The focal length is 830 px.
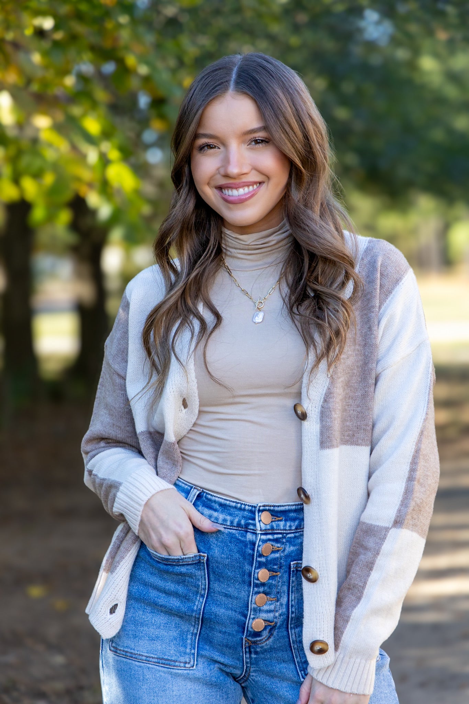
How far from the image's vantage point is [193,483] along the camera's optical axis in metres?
2.09

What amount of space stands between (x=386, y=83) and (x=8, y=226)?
253 inches

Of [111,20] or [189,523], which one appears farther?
[111,20]

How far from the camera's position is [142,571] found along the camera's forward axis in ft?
6.84

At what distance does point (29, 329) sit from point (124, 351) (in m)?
11.5

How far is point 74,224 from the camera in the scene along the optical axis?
12.9 m

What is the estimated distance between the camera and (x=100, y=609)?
2039 millimetres

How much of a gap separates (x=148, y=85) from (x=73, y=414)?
30.4 feet

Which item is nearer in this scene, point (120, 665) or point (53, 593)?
point (120, 665)

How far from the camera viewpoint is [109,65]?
4918 mm

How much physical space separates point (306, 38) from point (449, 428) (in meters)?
6.91

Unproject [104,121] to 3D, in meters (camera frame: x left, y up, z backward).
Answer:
(0.69, 1.23, -4.41)

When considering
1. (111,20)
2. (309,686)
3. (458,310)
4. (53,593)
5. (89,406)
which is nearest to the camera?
(309,686)

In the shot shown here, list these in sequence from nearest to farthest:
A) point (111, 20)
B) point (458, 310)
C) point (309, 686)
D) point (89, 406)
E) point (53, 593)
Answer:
point (309, 686) → point (111, 20) → point (53, 593) → point (89, 406) → point (458, 310)

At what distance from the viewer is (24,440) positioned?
11.5m

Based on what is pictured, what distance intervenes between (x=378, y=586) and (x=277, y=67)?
1257 mm

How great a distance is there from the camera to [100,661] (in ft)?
6.88

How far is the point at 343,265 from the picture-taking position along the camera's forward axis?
6.58ft

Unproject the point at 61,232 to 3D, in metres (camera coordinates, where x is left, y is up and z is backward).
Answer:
(3.39, 2.34, -16.25)

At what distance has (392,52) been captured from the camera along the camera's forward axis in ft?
27.6

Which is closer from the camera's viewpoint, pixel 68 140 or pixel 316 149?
pixel 316 149

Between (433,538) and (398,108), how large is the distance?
19.6 ft

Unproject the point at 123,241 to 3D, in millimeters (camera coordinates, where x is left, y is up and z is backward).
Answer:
(640, 633, -4773)
